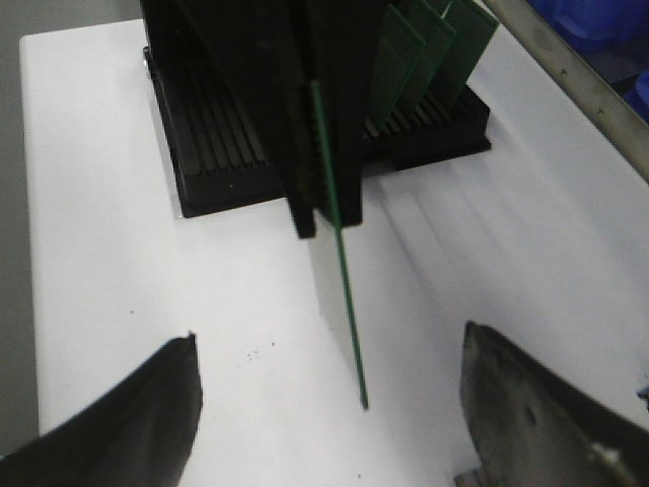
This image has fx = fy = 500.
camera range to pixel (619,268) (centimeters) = 38.0
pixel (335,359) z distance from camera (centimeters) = 32.4
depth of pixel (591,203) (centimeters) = 41.4
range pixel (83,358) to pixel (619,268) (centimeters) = 38.1
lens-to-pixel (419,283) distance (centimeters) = 36.0
